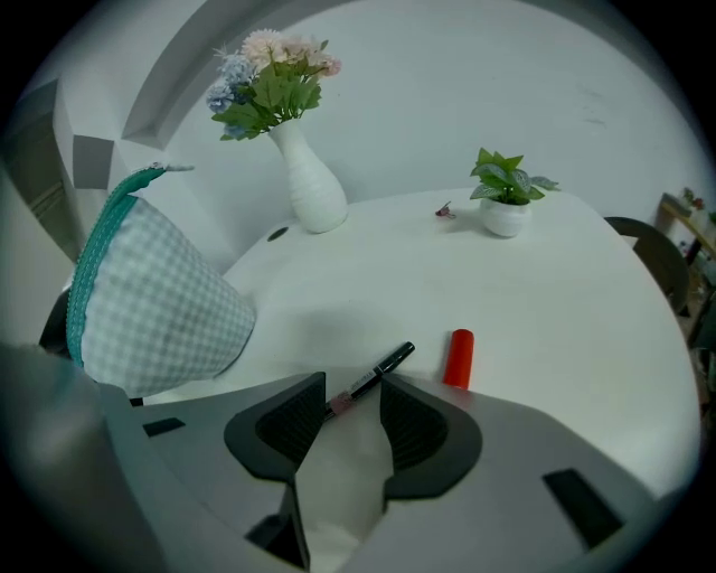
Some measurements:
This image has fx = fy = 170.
**Please compare the spot at (255, 218) and the spot at (304, 247) and say which is nearer to the camera.**
the spot at (304, 247)

**Which lies at the greater depth: the spot at (319, 153) or the black pen located at (378, 368)?**
the spot at (319, 153)

**What is the distance between the camera and the spot at (314, 210)? I need it in millimeters. A rough figure will do. Write numbers in words.**
two hundred eighty-one millimetres

**What's the z-distance of the spot at (378, 320) from the camera? I need it in millimeters. A rough figure will do. Write numbers in words.**
one hundred forty-four millimetres

**Give the depth of the spot at (278, 343) relative to the camera. I need it in millimeters. A rough figure will do. Write numbers in words.**
one hundred sixty-four millimetres

**Depth to the spot at (337, 219), please. I need it in millimeters. A rough figure will do. Write numbers in words.**
three hundred two millimetres

**How far apart, point to point, are the black pen located at (378, 368) and the spot at (304, 247)? I need it in millimeters. A rough figure will do. Write numbers in words.**
two hundred fifty-one millimetres

